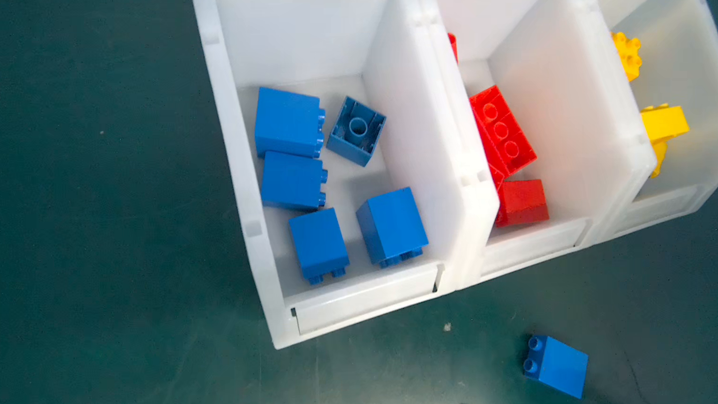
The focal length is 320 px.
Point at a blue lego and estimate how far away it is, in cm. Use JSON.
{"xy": [555, 364], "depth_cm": 23.4}
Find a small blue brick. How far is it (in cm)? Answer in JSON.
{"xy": [354, 138], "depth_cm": 22.4}
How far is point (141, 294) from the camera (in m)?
0.20
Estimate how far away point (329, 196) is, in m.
0.23
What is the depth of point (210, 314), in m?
0.20
